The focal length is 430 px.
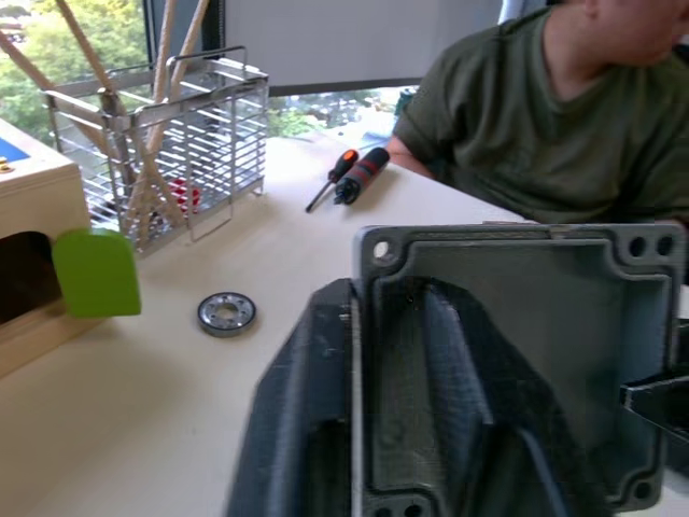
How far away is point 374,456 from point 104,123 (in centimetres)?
29.5

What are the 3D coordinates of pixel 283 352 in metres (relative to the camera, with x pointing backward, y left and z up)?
(-0.072, 0.010, -0.016)

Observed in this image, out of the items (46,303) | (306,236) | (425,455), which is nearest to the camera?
(425,455)

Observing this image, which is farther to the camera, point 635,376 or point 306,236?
point 306,236

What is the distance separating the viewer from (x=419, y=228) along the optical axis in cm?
9.8

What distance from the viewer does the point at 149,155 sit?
326mm

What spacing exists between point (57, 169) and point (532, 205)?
2.408 ft

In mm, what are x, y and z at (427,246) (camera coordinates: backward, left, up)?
(-100, -20, 3)

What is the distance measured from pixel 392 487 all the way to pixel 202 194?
0.379 metres

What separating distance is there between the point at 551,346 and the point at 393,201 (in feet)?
1.573

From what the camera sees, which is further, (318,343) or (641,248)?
(641,248)

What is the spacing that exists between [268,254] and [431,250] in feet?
1.109

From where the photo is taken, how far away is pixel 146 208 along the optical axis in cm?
35.8

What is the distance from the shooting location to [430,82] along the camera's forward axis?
30.99 inches

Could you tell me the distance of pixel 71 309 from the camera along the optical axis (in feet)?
0.908

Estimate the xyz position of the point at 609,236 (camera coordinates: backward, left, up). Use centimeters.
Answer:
(-10.4, -6.6, 0.5)

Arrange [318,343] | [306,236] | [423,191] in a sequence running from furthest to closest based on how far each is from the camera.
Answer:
[423,191] > [306,236] > [318,343]

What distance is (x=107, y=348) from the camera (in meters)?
0.302

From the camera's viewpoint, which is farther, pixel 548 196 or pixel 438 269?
pixel 548 196

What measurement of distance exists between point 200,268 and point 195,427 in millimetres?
160

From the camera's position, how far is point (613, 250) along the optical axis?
0.104 meters

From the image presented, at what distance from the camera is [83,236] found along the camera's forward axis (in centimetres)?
25.9

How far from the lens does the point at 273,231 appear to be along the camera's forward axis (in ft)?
1.504
